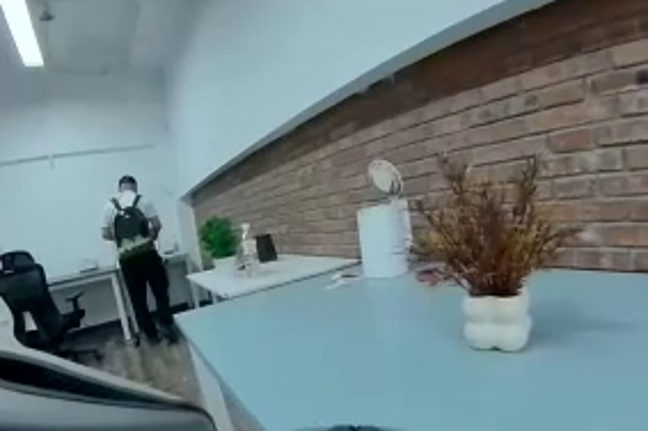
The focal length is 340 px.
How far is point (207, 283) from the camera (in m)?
1.441
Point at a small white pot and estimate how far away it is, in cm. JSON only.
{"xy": [495, 324], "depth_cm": 43.5}
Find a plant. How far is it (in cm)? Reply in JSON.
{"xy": [491, 232], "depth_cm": 40.2}
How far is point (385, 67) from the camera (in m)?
1.014
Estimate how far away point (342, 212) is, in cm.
150.3
